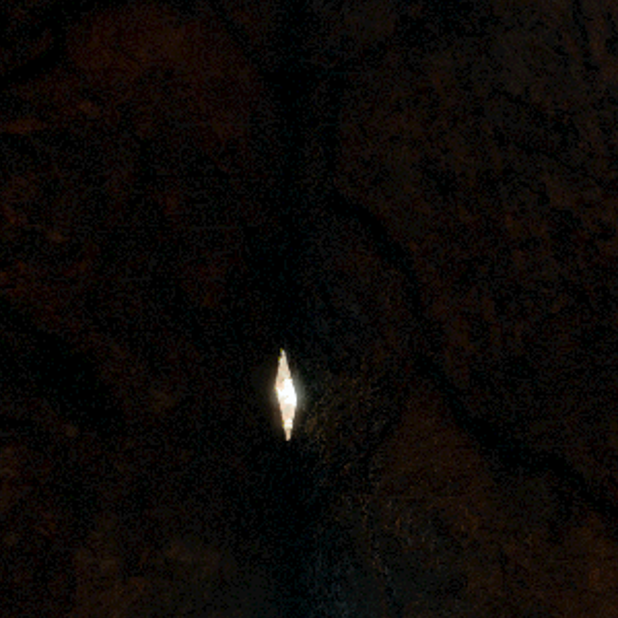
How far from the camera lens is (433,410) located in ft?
5.28

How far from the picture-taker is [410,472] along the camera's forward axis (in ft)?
5.13

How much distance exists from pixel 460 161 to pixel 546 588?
1.12 metres

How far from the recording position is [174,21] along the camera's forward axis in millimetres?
1823

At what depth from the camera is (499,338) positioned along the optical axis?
1620 millimetres

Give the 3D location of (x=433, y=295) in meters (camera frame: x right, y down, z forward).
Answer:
(0.34, -0.03, 1.71)

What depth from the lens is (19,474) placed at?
1.28m

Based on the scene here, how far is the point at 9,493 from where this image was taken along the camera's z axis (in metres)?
1.25

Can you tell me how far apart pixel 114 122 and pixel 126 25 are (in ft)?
0.88

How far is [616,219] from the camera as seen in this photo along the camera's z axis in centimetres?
173

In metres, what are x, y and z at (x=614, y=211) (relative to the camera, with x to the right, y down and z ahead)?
(0.84, -0.26, 1.73)

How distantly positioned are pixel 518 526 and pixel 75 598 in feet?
2.93

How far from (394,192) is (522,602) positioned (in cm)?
109

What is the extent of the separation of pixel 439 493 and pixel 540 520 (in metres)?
0.24

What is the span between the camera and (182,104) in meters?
1.76

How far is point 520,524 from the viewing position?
1.37m

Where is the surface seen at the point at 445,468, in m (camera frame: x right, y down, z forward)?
(0.33, 0.39, 1.51)
